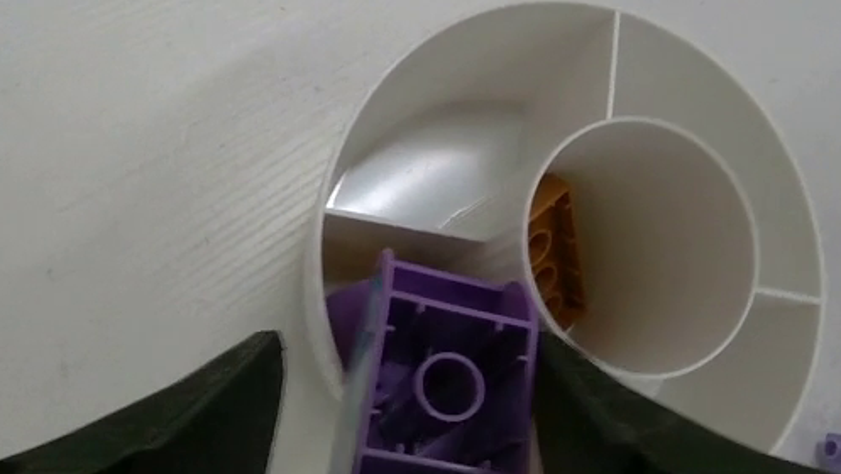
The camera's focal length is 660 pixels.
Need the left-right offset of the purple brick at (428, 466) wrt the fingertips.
0.6 centimeters to the right
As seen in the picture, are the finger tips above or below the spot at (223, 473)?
above
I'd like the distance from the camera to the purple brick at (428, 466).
11.8 centimeters
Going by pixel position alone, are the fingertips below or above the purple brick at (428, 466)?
above
